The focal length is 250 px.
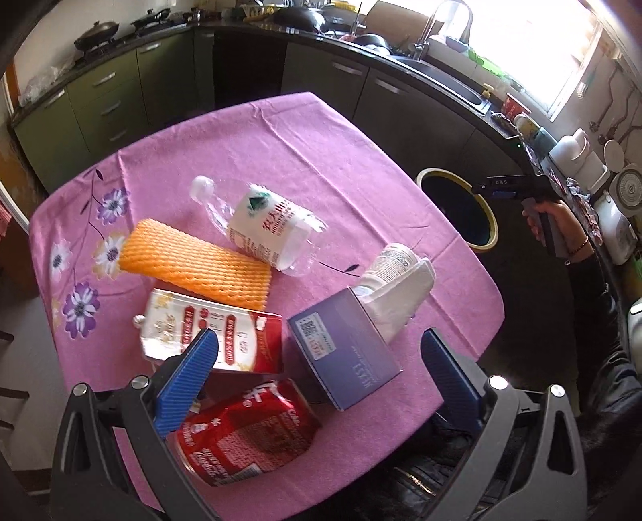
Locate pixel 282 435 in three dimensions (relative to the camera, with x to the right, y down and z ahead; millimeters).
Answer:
(-26, 123, 144)

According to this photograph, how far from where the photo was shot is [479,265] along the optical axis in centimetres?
33.1

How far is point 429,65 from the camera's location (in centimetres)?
76.0

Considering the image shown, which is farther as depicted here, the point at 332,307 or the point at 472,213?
the point at 472,213

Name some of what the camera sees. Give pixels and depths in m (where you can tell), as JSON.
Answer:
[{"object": "clear water bottle", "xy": [265, 229]}, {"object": "red cola can", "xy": [249, 437], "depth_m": 0.141}, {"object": "red-and-white pouch", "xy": [248, 339], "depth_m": 0.184}, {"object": "purple box", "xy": [345, 353], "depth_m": 0.160}, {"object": "table", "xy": [281, 144], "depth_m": 0.367}, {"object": "orange foam net", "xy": [197, 265]}]

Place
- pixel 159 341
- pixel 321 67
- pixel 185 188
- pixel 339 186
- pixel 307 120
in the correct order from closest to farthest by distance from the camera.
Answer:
pixel 159 341 < pixel 185 188 < pixel 339 186 < pixel 307 120 < pixel 321 67

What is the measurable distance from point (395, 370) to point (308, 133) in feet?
1.29

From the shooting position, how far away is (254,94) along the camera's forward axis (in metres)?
1.02

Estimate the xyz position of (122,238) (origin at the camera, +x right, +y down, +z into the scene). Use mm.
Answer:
(-251, -31, 240)

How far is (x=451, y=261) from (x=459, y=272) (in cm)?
2.0

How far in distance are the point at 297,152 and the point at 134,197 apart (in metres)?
0.26

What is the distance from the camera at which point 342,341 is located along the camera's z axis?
16.4 centimetres

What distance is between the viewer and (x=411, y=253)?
0.831ft

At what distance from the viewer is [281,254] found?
0.22 metres

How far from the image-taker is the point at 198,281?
0.587ft

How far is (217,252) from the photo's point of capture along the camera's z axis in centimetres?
20.9

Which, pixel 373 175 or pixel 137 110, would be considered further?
pixel 137 110

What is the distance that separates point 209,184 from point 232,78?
1248 mm
